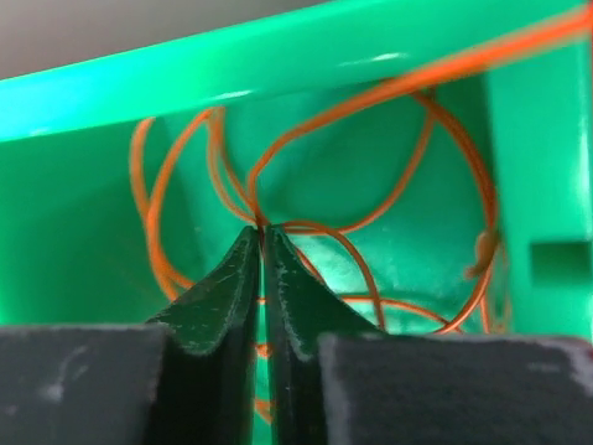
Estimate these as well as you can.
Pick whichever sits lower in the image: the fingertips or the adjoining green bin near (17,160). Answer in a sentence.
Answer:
The fingertips are lower in the image.
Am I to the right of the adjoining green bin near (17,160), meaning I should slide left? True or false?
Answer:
true
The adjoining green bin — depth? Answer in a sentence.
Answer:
The adjoining green bin has a depth from the camera of 10.9 cm.
